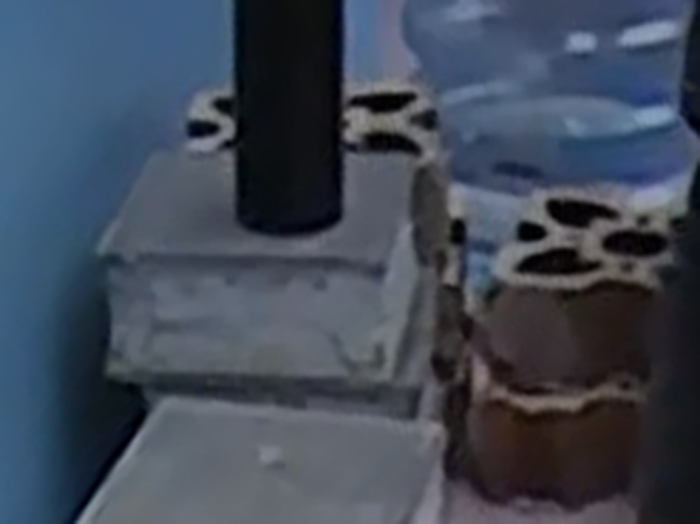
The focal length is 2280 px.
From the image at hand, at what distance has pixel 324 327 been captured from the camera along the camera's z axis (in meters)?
1.533

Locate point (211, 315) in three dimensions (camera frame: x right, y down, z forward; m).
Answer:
(-0.094, 0.036, 1.536)

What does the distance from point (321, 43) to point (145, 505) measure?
33.6 cm

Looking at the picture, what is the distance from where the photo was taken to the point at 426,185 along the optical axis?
169.0cm

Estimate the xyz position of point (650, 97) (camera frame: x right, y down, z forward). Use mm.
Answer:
(270, -148, 2069)

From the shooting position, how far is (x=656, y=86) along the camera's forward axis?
81.62 inches

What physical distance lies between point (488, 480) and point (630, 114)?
1.462 ft

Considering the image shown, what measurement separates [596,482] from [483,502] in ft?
0.354

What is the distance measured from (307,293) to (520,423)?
32.0 centimetres

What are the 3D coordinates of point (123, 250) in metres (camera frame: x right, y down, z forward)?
(-0.151, -0.007, 1.509)

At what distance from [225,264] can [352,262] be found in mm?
87

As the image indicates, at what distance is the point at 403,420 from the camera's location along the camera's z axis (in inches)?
59.47

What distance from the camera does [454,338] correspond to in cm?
182.6

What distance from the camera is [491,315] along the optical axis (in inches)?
70.05

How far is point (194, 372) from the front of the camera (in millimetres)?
1573

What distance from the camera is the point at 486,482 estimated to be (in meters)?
1.757

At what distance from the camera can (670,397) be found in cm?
50.6
